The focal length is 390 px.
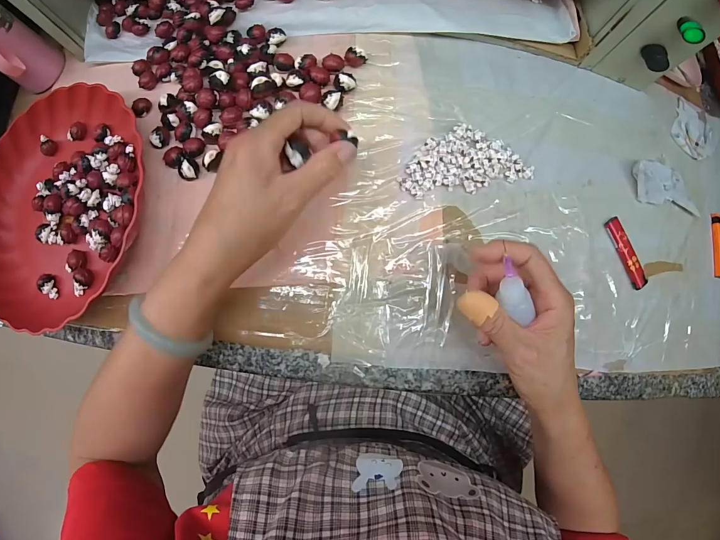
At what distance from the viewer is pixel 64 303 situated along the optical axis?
30.3 cm

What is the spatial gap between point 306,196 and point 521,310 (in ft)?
0.51

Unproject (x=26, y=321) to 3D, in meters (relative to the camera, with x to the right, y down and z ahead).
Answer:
(-0.339, 0.044, 0.282)

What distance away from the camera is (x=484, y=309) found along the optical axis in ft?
0.78

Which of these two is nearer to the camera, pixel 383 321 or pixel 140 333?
pixel 140 333

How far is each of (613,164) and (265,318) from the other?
0.38 m

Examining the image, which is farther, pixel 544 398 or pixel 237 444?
pixel 237 444

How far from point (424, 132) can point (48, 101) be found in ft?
1.29

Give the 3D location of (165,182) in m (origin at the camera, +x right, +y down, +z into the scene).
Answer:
(-0.178, -0.085, 0.319)

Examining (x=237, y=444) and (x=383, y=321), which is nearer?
(x=383, y=321)

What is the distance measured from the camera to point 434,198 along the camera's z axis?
1.056 feet

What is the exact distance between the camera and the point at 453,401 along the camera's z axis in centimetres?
41.0

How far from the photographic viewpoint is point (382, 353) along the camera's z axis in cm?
31.7

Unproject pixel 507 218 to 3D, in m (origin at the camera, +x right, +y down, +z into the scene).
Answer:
(0.132, -0.047, 0.327)

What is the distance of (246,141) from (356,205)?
0.12m

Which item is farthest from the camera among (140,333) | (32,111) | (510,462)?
(510,462)

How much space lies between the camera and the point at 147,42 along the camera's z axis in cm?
32.0

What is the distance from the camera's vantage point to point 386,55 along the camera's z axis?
335mm

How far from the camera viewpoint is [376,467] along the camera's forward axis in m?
0.24

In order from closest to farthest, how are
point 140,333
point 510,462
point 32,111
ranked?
point 140,333, point 32,111, point 510,462

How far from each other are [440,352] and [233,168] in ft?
0.72

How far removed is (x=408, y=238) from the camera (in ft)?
1.05

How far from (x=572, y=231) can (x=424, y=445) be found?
254 mm
